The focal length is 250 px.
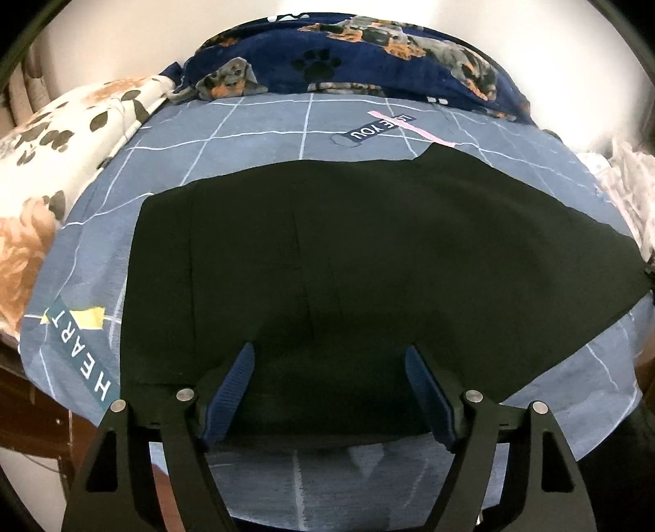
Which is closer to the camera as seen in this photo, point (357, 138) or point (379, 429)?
point (379, 429)

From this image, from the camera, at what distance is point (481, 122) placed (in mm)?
353

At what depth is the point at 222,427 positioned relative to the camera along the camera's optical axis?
67 mm

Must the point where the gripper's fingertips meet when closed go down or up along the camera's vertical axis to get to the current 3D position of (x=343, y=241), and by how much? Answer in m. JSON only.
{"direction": "up", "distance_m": 0.054}

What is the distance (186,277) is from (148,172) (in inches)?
8.38

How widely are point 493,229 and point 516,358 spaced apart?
0.098 meters

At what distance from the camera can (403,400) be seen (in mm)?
103

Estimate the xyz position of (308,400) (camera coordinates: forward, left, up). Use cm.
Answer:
(10.2, 0.9, -5.5)

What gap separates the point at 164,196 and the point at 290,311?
126mm

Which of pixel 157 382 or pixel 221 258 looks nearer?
pixel 157 382

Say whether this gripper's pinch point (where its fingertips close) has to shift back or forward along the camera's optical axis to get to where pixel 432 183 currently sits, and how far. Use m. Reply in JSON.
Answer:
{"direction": "forward", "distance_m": 0.050}

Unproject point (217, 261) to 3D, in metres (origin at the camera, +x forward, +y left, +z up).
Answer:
(0.129, 0.061, 0.008)

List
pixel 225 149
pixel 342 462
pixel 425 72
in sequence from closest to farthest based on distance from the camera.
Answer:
pixel 342 462
pixel 225 149
pixel 425 72

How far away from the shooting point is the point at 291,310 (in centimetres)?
12.2

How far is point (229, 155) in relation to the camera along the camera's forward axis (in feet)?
0.791

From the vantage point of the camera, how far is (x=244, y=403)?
0.098 metres

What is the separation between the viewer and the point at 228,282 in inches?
4.92

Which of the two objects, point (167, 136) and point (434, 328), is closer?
point (434, 328)

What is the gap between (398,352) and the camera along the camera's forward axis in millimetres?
114

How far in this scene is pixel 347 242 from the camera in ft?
0.462

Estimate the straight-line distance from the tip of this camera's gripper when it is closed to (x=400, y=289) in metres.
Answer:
0.048

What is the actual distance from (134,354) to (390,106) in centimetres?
44.6

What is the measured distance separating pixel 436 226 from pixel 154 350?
18.3 centimetres

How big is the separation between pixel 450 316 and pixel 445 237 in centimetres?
5.5

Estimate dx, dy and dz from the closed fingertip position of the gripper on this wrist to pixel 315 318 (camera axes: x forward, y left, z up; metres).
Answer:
(-0.010, 0.006, 0.014)

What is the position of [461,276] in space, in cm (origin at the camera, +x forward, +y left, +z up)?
(13.9, -8.2, 0.0)

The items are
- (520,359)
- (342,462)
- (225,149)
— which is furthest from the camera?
(225,149)
